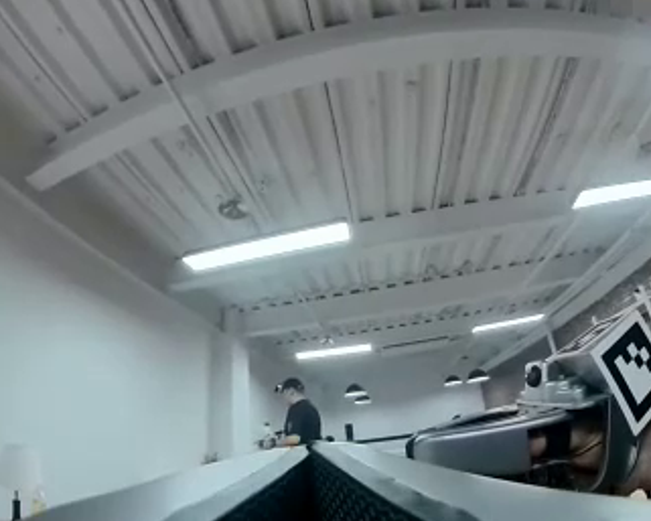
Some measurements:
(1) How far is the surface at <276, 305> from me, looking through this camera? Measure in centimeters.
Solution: 401.8 centimeters
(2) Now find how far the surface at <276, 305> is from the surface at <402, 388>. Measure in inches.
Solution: 88.1 inches
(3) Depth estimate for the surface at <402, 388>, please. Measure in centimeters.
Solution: 424.4 centimeters
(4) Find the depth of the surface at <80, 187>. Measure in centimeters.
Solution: 185.4 centimeters
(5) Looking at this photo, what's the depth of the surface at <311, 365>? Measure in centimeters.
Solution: 452.8 centimeters
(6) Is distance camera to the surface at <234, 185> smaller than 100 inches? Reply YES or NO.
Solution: YES
